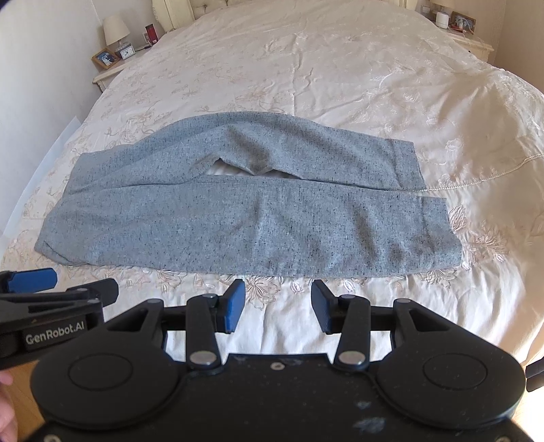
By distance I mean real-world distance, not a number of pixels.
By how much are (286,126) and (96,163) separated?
0.471 m

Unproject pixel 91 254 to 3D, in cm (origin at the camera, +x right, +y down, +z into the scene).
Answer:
(-34.0, 4.8, 37.1)

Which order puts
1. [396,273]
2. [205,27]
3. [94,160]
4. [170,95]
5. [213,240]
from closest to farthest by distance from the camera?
[396,273]
[213,240]
[94,160]
[170,95]
[205,27]

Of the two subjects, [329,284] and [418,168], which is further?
[418,168]

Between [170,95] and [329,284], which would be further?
[170,95]

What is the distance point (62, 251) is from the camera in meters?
0.388

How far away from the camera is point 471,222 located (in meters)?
0.334

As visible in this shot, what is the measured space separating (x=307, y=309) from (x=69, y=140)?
927 mm

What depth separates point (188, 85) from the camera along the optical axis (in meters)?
0.663

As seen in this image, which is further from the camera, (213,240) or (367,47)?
(367,47)

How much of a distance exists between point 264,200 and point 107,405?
37.2 centimetres

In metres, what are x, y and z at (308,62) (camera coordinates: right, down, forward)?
(0.090, -0.504, 0.660)

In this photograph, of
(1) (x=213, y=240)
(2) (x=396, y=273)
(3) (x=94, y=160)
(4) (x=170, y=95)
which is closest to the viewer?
(2) (x=396, y=273)

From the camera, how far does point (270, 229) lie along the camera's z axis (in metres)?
0.368

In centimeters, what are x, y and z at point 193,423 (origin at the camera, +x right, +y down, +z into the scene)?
(-1.6, 3.8, 3.6)

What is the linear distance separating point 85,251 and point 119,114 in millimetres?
504

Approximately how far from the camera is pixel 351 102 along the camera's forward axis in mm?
526

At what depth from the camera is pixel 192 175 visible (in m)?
0.430

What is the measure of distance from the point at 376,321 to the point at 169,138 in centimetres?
53.4

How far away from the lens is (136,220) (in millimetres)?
415

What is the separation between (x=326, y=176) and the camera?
16.04 inches

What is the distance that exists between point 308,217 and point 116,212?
35.9 centimetres

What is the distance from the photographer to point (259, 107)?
21.07 inches
